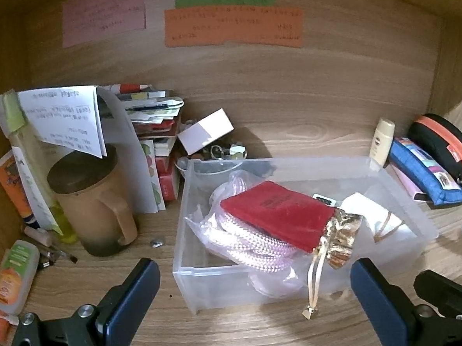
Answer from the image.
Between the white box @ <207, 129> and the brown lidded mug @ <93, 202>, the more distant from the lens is the white box.
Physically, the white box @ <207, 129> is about 71 mm in length.
